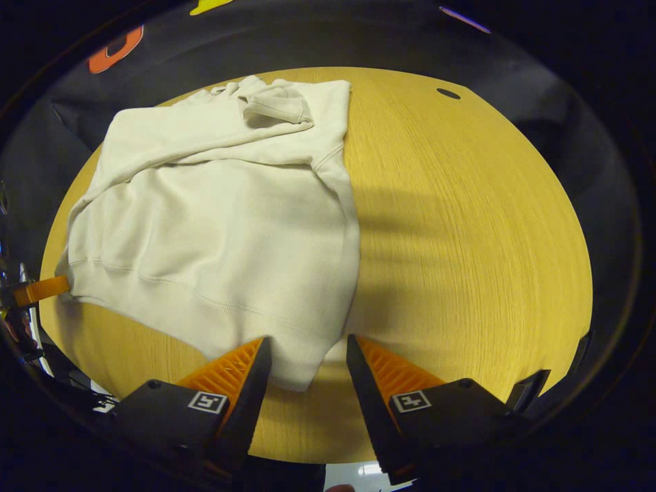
Query: Please tell me the depth of point (259, 372) as seen from the camera. Reply in plain English.
Result: It's about 98mm away.
Query: How far is point (378, 231) to point (219, 387)? Reply in plain English.
Result: Close to 160mm.
Query: Measure the straight-line distance from point (331, 317) to point (178, 173). Reply in plain English.
Result: I'd say 233mm.
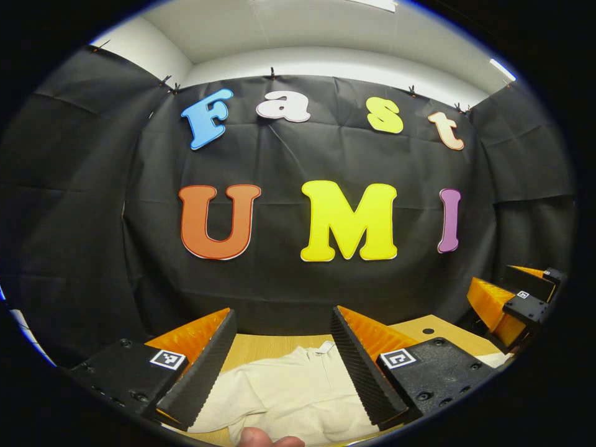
Query: Please tell me the depth of point (243, 252) as seen from the camera. Reply in plain English.
Result: It's about 596mm away.
Query: How far is point (284, 368) to point (243, 252)? Reply in plain English.
Result: Close to 410mm.
Query: Measure the straight-line distance from point (274, 112) to point (316, 225). Reply in plain English.
Result: I'd say 528mm.
